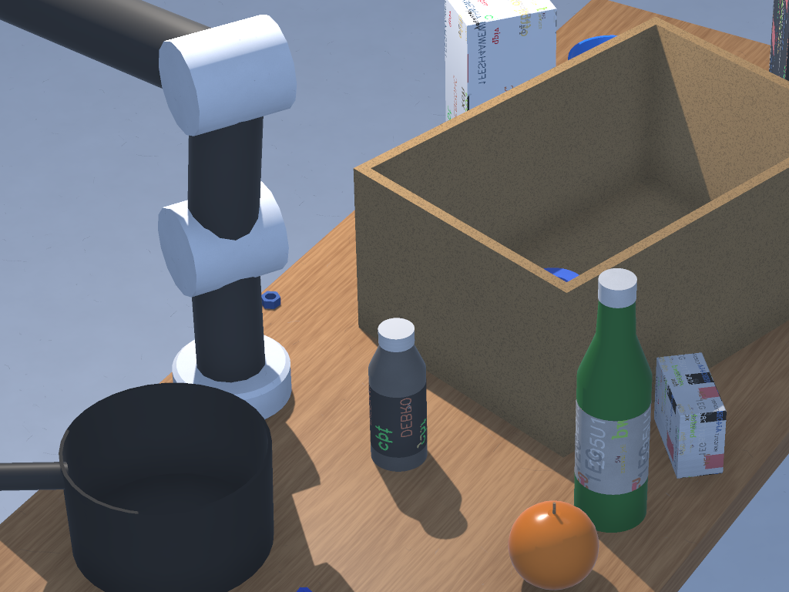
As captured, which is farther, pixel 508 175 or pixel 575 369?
pixel 508 175

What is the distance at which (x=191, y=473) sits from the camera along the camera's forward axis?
2355mm

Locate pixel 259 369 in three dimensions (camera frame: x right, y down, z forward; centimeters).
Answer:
(-11.6, 6.3, 241.6)

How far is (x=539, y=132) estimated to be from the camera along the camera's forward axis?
2.572 meters

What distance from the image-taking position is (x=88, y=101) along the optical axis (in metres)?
4.180

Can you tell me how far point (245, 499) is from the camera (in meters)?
2.201

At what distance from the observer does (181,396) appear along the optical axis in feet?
7.583

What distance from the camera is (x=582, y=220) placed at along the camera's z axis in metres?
2.658

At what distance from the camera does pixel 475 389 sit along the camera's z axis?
2.427 meters

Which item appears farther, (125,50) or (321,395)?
(321,395)

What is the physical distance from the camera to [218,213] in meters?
2.296

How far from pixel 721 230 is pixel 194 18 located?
210.8 centimetres

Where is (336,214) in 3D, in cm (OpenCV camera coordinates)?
(-8.1, -11.3, 391.8)

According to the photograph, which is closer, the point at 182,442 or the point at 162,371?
the point at 182,442

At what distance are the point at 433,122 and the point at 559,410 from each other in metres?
1.804

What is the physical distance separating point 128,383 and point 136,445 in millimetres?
1282

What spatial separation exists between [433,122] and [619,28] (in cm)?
116.8

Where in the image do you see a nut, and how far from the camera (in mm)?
(270,300), 2551 mm
